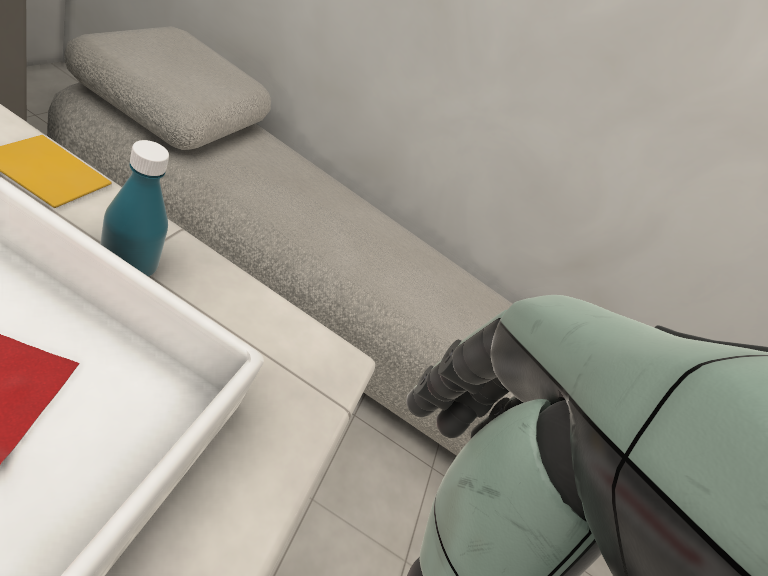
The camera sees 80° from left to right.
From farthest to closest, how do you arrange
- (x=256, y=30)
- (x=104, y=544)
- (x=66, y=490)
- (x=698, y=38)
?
(x=256, y=30) → (x=698, y=38) → (x=66, y=490) → (x=104, y=544)

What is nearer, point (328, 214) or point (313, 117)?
point (328, 214)

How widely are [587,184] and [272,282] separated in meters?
1.038

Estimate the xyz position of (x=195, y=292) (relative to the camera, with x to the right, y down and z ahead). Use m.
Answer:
(-0.200, 0.005, 0.484)

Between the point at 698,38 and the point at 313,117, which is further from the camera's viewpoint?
the point at 313,117

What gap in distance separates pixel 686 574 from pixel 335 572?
1.256 metres

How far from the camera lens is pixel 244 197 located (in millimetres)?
1280

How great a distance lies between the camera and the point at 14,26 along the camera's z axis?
948mm

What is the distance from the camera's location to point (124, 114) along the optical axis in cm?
126.4

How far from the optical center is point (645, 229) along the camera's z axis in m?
1.488

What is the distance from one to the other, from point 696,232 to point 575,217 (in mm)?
361

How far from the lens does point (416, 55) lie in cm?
143.7

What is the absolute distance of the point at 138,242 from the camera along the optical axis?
41.9cm

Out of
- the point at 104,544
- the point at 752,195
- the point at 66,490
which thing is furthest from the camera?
the point at 752,195

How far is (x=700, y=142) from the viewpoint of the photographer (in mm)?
1315

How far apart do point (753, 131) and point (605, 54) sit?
0.458m

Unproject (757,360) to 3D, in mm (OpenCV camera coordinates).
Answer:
(52, 10, 64)

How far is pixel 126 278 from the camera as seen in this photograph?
1.207 feet

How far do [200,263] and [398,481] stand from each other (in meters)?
1.067

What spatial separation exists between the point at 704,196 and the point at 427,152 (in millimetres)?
867

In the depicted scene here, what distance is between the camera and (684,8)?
1.175 meters

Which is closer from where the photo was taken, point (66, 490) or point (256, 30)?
point (66, 490)

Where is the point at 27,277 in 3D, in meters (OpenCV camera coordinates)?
(-0.308, -0.009, 0.394)
